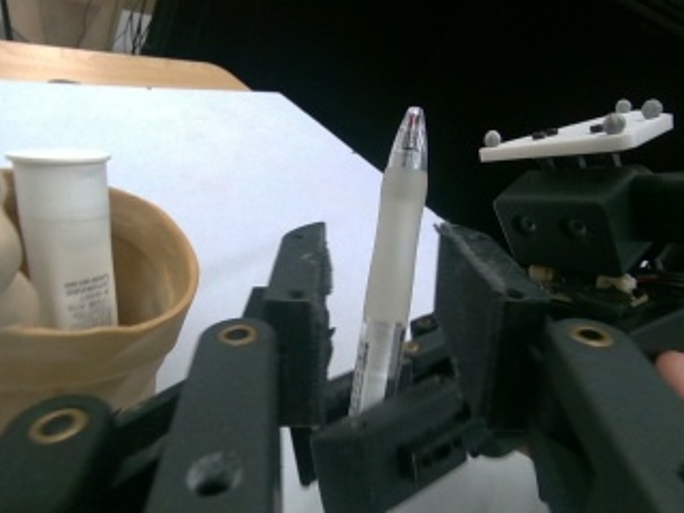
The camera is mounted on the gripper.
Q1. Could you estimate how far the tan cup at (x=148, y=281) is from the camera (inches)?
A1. 6.3in.

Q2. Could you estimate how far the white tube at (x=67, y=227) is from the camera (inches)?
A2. 5.0in.

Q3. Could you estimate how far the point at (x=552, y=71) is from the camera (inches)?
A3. 37.4in.

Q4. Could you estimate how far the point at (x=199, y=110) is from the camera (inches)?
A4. 16.7in.

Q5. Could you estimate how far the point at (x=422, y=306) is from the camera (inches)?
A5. 13.8in.

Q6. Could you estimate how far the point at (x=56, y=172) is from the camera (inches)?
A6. 4.8in.

